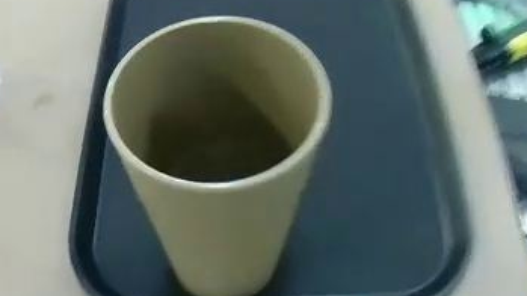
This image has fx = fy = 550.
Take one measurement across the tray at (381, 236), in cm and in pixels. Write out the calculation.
Physical span ≈ 26.3 cm
Opposite edges: (85, 136), (446, 131)
Span in the image = √((446 − 85)² + (136 − 131)²) = 361 px
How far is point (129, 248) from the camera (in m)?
0.348
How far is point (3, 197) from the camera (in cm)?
37.7
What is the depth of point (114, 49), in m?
0.437
